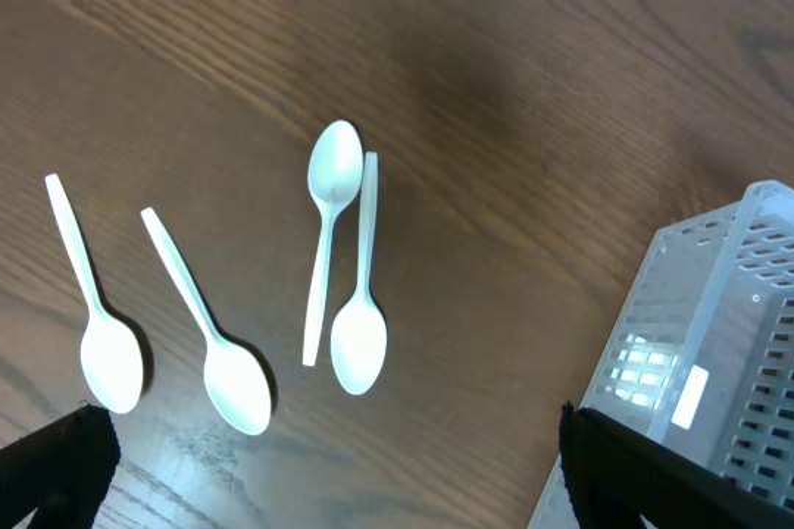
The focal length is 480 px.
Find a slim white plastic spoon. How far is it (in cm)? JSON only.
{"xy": [334, 177], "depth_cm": 33.0}
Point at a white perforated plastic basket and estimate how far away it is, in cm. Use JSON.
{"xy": [735, 394], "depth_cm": 34.5}
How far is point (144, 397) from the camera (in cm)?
31.6
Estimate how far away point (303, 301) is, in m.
0.331
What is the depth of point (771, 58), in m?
0.378
